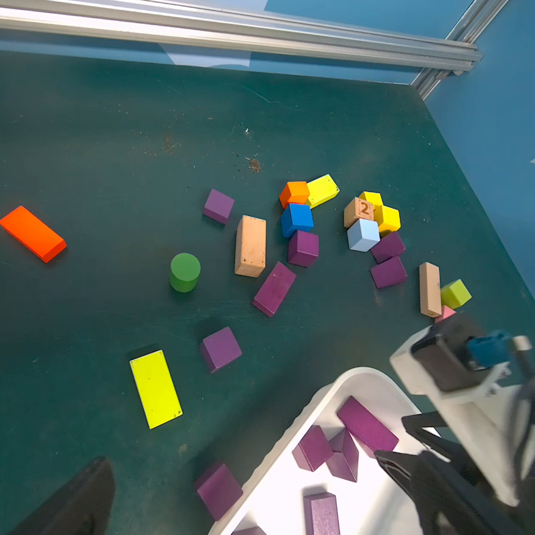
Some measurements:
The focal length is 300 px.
Q: how far sideways is the purple cube at 218,348 from the tool tip
Report lengths in inches.
A: Relative to the jaws, the side-to-side position of the purple cube at 218,348 is 1.6 in to the left.
Q: Project the fingertip-to-purple cube at 218,348 vector onto the approach axis: how long is it (inches)?
A: Along the tool axis, the purple cube at 218,348 sits beyond the tool tip by 6.6 in.
